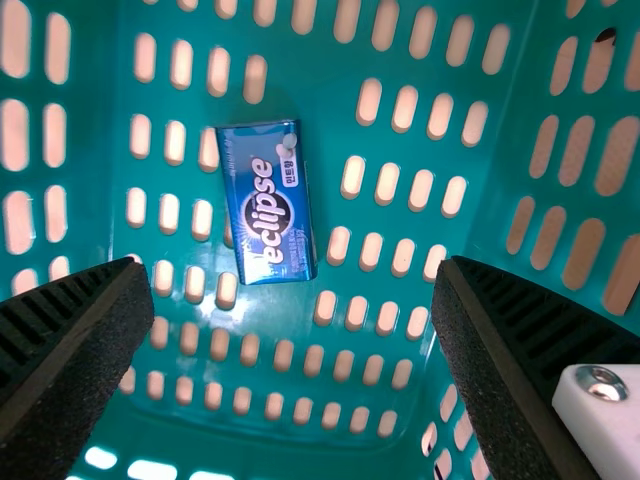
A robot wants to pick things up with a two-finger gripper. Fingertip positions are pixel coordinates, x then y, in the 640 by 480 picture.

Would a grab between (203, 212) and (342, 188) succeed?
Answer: Yes

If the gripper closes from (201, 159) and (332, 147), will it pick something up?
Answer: Yes

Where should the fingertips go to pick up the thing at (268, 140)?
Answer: [[212, 206], [333, 194]]

